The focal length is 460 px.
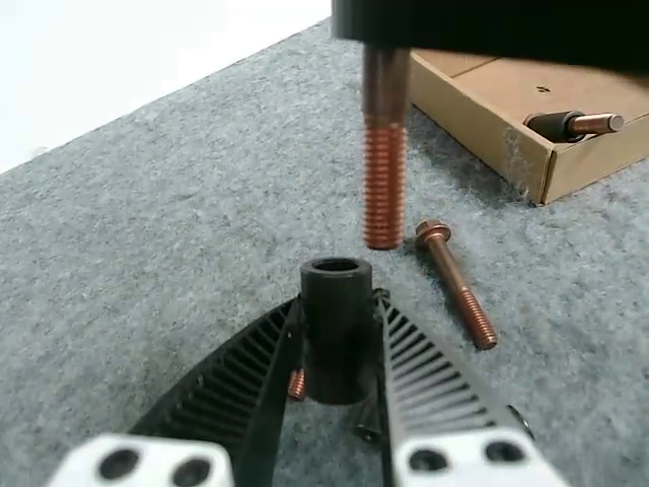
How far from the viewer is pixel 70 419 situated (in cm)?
21.7

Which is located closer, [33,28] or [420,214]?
[420,214]

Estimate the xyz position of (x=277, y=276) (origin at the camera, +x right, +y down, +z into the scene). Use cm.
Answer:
(-2.5, 1.8, 25.5)

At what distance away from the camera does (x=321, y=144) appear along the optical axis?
335 millimetres

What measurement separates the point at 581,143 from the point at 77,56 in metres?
0.38

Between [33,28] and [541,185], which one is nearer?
[541,185]

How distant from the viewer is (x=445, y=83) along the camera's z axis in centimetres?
29.0

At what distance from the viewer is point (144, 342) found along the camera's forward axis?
0.24m

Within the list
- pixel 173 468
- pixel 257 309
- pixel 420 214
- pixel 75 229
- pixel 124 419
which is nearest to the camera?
pixel 173 468

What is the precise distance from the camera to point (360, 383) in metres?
0.12

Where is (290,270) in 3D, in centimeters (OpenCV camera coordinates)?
(-1.8, 1.4, 25.6)

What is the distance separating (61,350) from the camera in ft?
0.81

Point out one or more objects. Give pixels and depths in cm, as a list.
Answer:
- black sleeve [337,335]: 11.6 cm

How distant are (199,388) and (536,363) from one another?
158 millimetres

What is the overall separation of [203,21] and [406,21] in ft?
1.37

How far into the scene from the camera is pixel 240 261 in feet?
0.88

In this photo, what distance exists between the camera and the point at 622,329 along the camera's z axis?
0.20m

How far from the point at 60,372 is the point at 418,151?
0.25m
